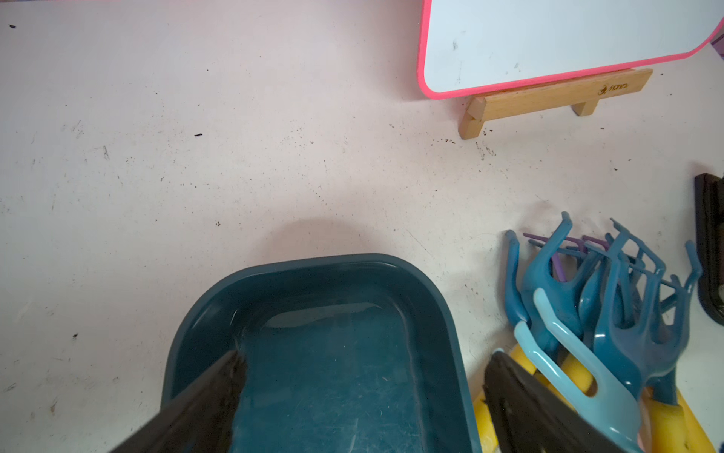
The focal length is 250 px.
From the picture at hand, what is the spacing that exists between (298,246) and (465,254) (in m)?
0.154

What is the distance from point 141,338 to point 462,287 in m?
0.264

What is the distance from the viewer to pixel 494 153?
0.908 ft

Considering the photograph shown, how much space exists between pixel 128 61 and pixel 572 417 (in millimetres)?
438

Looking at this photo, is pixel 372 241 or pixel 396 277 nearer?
pixel 396 277

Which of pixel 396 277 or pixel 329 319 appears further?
pixel 329 319

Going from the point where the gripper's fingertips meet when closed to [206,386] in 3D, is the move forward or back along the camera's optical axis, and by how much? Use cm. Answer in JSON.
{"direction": "back", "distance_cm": 2.0}

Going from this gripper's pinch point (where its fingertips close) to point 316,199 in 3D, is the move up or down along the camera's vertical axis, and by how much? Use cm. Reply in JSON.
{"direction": "up", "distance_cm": 7.1}

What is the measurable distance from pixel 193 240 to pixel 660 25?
0.476 meters

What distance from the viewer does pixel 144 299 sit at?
20.4cm

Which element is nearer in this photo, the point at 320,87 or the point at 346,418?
the point at 346,418

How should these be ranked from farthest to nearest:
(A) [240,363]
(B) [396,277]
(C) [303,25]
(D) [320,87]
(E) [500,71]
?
(C) [303,25] → (D) [320,87] → (E) [500,71] → (B) [396,277] → (A) [240,363]

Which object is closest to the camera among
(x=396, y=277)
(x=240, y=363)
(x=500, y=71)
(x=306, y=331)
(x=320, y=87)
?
(x=240, y=363)

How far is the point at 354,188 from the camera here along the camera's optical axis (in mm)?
250

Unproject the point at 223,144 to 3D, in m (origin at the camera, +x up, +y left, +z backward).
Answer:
(0.074, 0.141, -0.255)

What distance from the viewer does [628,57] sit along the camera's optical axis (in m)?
0.257

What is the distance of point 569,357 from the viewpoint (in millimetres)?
190

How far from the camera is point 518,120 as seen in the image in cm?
29.5

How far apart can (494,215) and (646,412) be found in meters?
0.178

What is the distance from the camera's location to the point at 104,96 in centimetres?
26.4

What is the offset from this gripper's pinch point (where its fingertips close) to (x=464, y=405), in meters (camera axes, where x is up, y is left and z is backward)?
(-0.045, -0.056, -0.045)

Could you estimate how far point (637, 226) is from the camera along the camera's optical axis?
26.2 cm

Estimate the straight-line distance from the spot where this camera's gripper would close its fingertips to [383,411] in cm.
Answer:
12.6

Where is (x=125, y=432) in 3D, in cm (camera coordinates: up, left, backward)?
(-13.6, 16.6, -17.6)

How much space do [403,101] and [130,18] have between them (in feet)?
1.118

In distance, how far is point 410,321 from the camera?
20.5 centimetres

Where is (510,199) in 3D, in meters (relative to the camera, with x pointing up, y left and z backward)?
(0.022, -0.151, -0.259)
